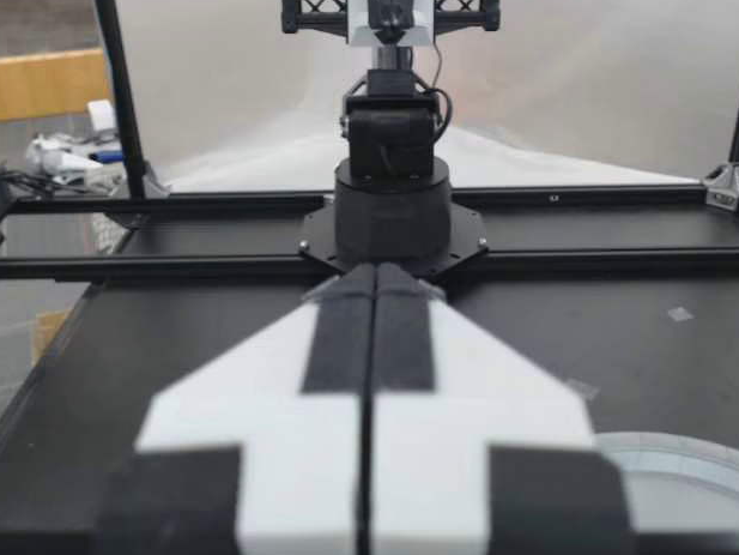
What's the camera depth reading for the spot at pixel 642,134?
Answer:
around 41.3 in
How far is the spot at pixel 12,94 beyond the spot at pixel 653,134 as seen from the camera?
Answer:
around 89.5 in
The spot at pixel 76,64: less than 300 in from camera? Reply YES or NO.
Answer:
YES
